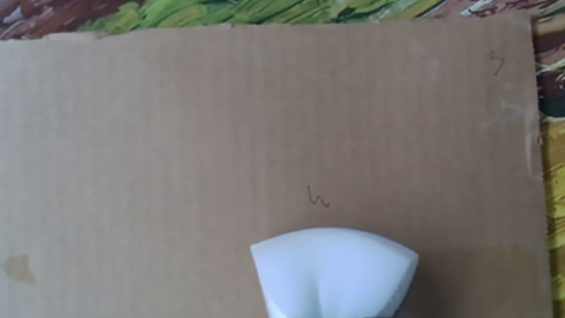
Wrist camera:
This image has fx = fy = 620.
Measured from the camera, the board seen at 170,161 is 29.2 centimeters away.
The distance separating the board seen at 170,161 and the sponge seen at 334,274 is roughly 12.2 centimeters.
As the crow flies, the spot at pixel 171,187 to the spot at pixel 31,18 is 10.4 centimeters.
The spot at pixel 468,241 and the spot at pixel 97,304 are 17.0 centimeters apart.
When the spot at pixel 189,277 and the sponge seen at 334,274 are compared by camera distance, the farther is the spot at pixel 189,277.
